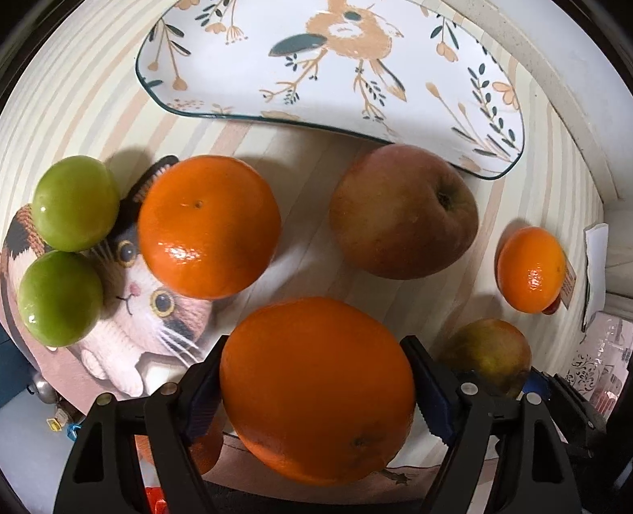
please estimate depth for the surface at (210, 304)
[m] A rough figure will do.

0.13 metres

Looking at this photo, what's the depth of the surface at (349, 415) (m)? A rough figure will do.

0.07 metres

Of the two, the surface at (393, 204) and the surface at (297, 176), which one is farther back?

the surface at (297, 176)

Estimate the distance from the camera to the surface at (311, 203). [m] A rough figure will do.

0.13 metres

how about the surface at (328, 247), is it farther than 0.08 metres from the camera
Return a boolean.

true

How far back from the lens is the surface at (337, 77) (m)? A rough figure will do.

0.12 metres

